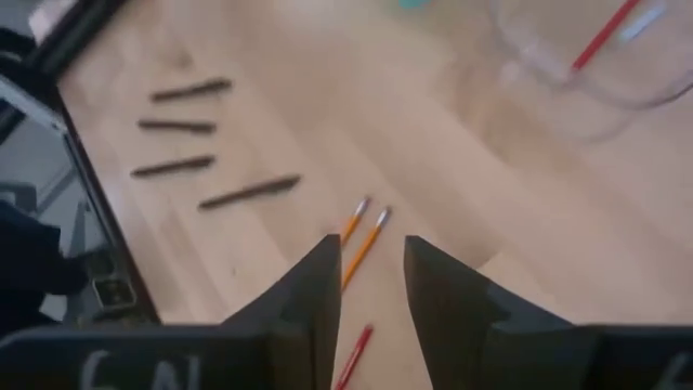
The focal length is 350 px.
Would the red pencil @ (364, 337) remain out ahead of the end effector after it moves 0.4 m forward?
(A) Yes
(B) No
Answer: B
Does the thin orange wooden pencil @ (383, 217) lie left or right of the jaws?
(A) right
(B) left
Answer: A
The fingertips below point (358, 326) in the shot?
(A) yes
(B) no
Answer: B
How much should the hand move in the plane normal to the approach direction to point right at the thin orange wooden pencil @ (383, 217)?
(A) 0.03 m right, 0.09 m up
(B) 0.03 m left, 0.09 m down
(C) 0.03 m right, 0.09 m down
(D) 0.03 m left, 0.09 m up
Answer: C
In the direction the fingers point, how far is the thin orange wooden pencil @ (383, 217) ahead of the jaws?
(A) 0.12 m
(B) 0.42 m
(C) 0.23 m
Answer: C
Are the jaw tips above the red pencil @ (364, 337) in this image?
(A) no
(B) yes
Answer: B
